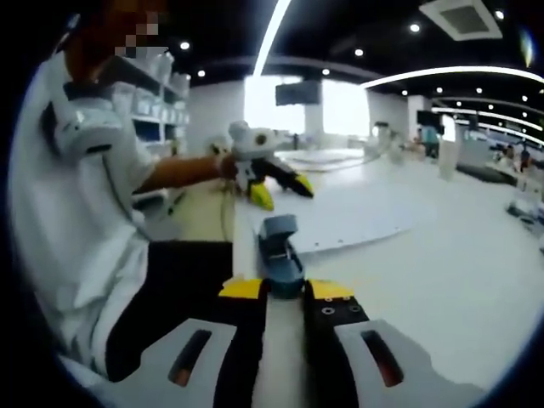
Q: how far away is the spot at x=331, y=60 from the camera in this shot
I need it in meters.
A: The depth is 3.381 m.
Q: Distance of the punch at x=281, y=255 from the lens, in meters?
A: That's 0.128 m.
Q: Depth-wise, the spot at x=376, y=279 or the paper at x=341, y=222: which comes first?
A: I'd say the spot at x=376, y=279.
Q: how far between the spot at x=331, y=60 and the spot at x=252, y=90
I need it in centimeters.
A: ~215.8 cm
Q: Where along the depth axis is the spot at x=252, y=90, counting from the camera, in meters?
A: The depth is 4.007 m.
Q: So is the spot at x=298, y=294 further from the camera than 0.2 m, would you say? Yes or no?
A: no
